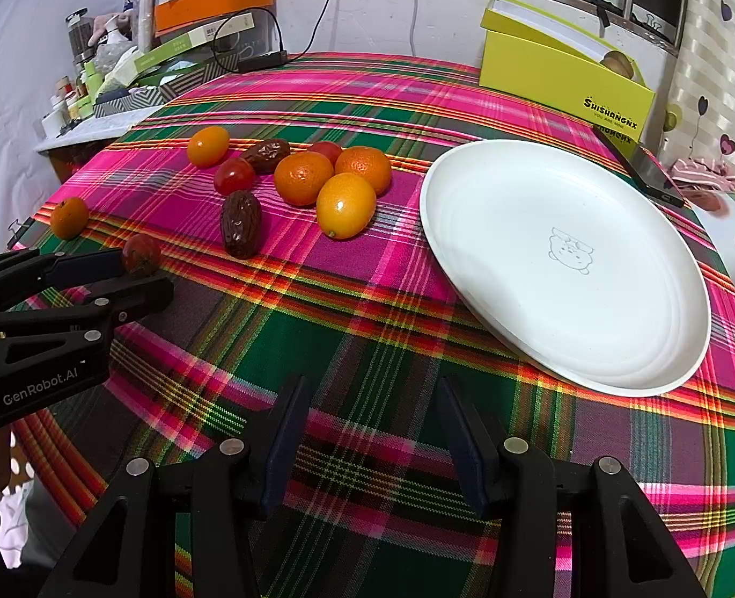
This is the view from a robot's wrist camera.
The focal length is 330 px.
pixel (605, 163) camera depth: 26.5 cm
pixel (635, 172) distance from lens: 24.6 cm
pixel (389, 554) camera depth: 8.7 cm
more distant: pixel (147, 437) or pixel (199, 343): pixel (199, 343)
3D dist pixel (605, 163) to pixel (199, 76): 67.2 cm
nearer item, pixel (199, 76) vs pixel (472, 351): pixel (472, 351)
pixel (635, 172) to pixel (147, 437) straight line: 44.8 cm
